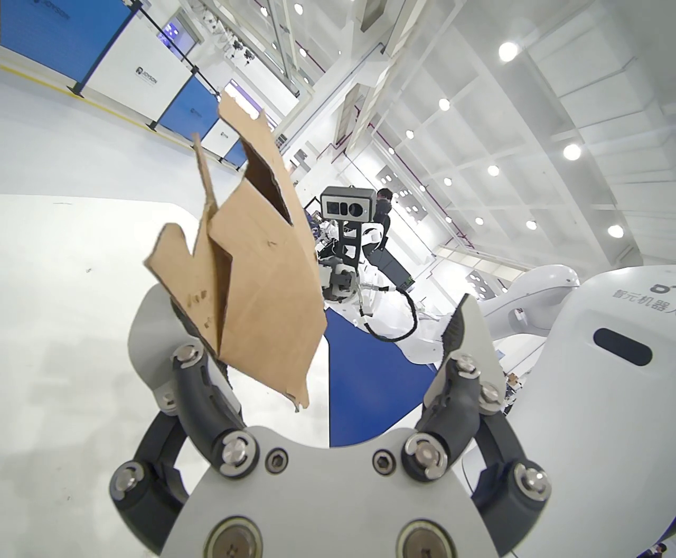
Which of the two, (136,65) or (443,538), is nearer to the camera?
(443,538)

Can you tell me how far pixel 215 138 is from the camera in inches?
193.33

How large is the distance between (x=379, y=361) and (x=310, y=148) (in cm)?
647.4

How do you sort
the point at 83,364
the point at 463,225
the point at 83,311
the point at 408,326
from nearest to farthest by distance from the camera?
1. the point at 83,364
2. the point at 83,311
3. the point at 408,326
4. the point at 463,225

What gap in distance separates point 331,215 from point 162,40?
4.203 meters

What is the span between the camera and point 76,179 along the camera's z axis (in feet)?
5.058

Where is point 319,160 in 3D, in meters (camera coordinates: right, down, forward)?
(-0.235, -3.190, 6.360)

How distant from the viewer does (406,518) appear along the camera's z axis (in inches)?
1.96

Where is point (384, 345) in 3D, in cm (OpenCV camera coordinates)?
(26.0, 28.1, 119.0)

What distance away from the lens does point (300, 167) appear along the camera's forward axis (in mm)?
6456

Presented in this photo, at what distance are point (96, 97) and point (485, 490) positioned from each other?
14.753ft

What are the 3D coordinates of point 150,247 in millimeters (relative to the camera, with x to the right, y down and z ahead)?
(-332, -72, 458)

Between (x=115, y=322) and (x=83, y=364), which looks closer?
(x=83, y=364)

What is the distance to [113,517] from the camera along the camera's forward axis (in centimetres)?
16.9

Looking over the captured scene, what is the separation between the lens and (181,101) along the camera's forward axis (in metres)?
3.643

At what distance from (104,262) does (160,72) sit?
13.839ft

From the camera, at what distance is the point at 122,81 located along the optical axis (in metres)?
2.714

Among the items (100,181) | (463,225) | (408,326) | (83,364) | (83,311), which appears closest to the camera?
(83,364)

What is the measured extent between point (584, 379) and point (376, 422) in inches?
42.67

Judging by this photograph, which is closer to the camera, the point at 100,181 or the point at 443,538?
the point at 443,538

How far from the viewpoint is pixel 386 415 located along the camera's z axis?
1204mm

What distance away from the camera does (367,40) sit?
407.2 centimetres

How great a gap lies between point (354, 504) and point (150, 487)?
0.055 m
